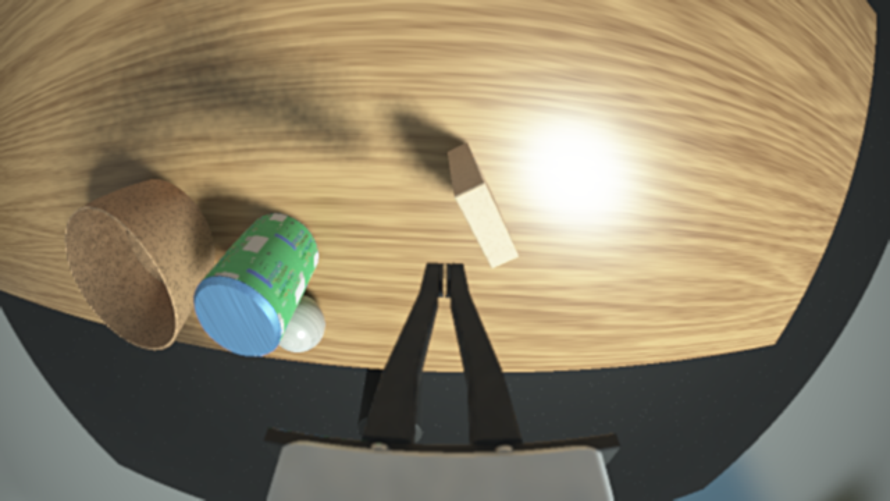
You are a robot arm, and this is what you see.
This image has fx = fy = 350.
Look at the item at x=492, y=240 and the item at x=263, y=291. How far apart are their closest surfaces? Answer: 14.0 cm.
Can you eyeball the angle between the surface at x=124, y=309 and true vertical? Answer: 6°.
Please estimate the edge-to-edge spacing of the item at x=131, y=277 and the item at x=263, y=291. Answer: 3.3 cm.
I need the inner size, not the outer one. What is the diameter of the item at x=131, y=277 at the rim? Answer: 15.1 cm.
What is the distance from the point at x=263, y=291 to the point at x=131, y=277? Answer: 24.9 cm.
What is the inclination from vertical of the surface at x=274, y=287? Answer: 0°.
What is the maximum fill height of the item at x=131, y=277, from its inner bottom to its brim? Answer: 8.7 cm.
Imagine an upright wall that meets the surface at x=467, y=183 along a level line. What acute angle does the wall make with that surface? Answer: 1°.
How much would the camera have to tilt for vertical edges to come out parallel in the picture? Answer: 60°.
